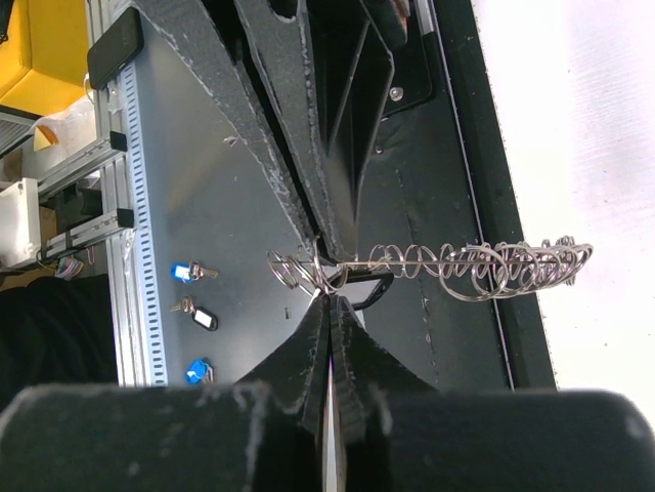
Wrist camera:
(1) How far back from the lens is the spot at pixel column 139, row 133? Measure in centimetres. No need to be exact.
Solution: 69 centimetres
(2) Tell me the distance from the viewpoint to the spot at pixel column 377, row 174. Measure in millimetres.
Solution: 450 millimetres
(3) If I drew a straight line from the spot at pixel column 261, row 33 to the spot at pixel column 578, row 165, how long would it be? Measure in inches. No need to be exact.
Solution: 12 inches
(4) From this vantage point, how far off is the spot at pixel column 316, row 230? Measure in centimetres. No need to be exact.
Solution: 15 centimetres
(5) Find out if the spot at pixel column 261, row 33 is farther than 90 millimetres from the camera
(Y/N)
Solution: Y
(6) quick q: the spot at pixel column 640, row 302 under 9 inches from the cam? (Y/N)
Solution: N
